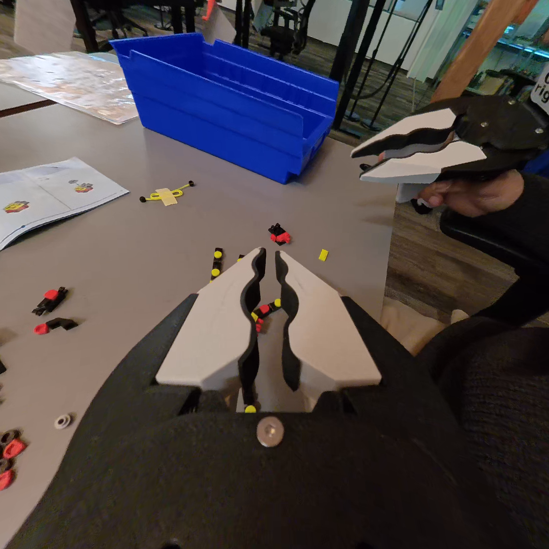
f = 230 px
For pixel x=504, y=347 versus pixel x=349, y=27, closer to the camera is pixel x=504, y=347.
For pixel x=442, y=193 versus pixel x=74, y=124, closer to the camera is pixel x=442, y=193.
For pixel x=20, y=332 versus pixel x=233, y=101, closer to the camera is pixel x=20, y=332.
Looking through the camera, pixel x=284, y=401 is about 18 cm away.
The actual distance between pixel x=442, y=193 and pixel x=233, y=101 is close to 28 cm.
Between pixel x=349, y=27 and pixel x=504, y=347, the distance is 158 cm.
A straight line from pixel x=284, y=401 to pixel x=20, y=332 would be 21 cm long.
